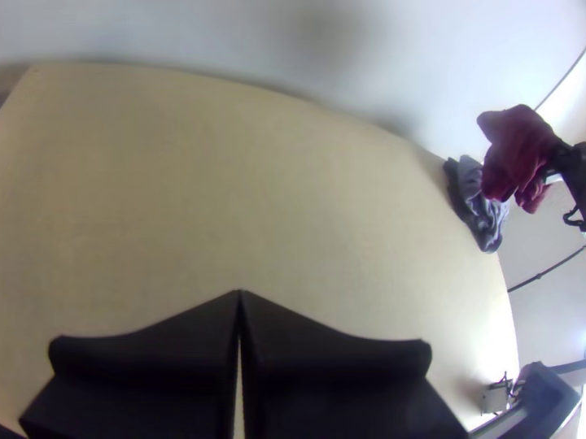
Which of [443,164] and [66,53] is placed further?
[443,164]

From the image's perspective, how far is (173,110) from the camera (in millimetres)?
375

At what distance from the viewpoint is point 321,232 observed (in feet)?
1.273

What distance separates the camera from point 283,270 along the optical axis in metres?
0.330

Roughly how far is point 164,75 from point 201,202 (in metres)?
0.275

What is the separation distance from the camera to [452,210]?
649 mm

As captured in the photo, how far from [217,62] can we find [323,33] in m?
0.243

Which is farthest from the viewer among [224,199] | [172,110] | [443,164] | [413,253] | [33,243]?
[443,164]

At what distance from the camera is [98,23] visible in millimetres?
358

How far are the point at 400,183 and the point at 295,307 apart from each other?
0.384m

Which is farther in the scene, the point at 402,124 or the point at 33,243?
the point at 402,124

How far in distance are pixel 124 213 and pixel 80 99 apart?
22.3cm

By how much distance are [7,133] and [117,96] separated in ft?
0.605

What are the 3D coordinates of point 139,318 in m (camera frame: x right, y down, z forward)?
(-0.142, 0.095, 0.226)

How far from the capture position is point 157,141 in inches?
13.15

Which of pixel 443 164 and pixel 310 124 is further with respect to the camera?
pixel 443 164

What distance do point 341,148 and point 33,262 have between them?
0.514 metres

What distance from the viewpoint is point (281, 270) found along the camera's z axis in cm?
32.9

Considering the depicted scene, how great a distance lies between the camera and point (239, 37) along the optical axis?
492 mm

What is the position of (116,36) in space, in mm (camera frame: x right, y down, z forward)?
(-339, -387, 402)

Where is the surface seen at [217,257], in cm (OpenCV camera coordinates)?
(-8.2, 4.2, 29.7)

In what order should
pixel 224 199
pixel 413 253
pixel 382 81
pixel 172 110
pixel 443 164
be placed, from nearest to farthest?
pixel 224 199 < pixel 172 110 < pixel 413 253 < pixel 382 81 < pixel 443 164

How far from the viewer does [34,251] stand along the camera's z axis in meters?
0.194
